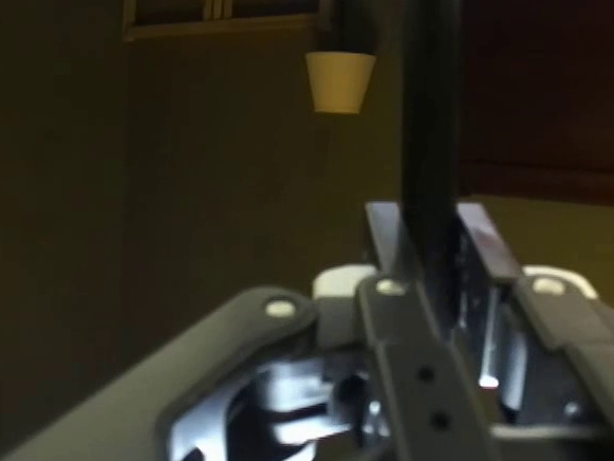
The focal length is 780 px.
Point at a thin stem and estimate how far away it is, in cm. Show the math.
Location: (431, 52)
Edges: (403, 49), (460, 50)
Apparent size = √((460 − 403)² + (50 − 49)²) = 57 px
Physical size ≈ 1.2 cm
Distance = focal length × physical size / apparent size = 780 × 1.2 / 57 = 16.4 cm
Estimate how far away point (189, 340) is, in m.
0.113
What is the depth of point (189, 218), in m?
3.082
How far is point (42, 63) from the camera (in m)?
2.985
